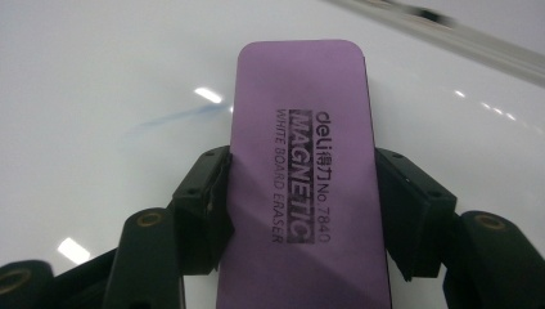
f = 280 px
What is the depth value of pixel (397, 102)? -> About 13.4 centimeters
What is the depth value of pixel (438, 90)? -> About 13.5 centimeters
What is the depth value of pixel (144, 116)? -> About 13.6 centimeters
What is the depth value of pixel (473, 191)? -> About 11.8 centimeters
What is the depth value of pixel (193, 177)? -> About 7.7 centimeters
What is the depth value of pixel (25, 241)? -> About 11.7 centimeters
